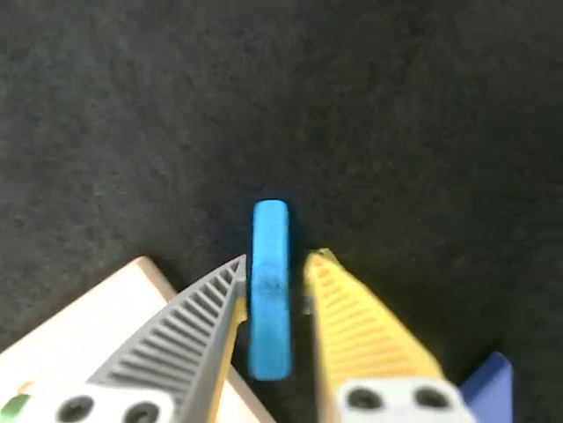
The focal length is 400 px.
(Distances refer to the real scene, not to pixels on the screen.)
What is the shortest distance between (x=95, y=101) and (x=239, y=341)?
0.077m

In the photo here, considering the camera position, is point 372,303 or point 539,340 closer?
point 372,303

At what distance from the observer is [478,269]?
114 mm

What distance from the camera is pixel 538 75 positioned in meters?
0.104

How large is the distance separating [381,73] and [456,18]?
2.3 centimetres

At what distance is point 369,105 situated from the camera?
10.5 cm

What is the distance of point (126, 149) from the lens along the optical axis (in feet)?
0.347

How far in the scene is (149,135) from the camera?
105 mm

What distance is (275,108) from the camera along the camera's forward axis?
10.4 centimetres

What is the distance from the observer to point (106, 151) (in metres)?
0.106

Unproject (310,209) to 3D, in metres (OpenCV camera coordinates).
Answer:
(0.011, 0.001, 0.110)

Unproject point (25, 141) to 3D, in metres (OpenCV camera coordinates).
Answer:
(-0.064, -0.017, 0.104)

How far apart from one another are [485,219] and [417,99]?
3.9 cm

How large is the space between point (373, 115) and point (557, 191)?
56 millimetres

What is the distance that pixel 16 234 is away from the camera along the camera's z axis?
0.360ft
